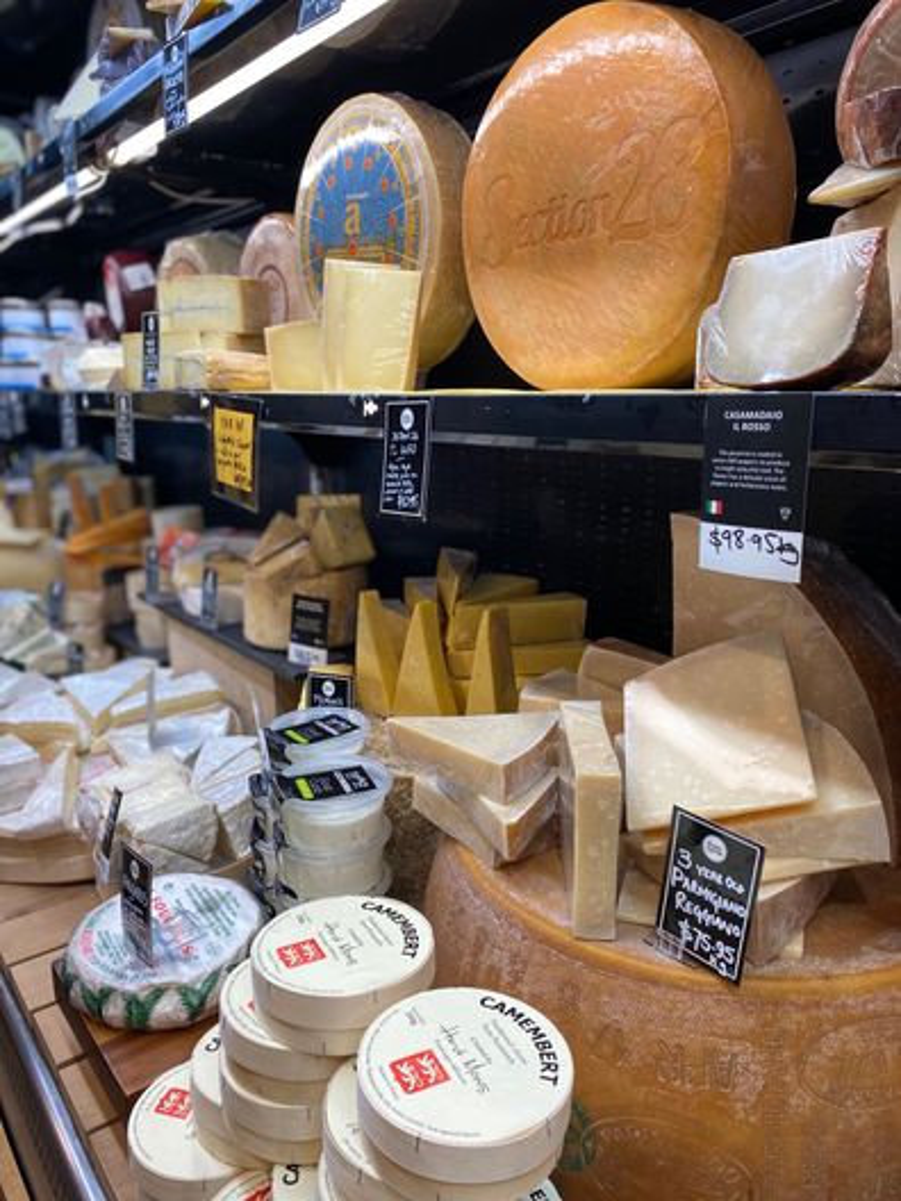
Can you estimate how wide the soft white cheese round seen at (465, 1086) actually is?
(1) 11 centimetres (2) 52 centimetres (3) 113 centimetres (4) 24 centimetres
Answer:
1
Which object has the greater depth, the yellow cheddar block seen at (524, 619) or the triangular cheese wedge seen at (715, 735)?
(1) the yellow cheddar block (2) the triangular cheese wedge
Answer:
1
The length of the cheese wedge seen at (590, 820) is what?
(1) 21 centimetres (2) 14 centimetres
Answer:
2
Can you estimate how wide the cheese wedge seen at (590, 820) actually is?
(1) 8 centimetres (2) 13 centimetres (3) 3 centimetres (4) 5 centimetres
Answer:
3
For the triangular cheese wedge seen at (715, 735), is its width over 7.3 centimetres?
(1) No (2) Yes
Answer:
2
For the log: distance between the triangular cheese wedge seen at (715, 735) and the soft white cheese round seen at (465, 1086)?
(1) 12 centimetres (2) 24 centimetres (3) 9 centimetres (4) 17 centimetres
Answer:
2
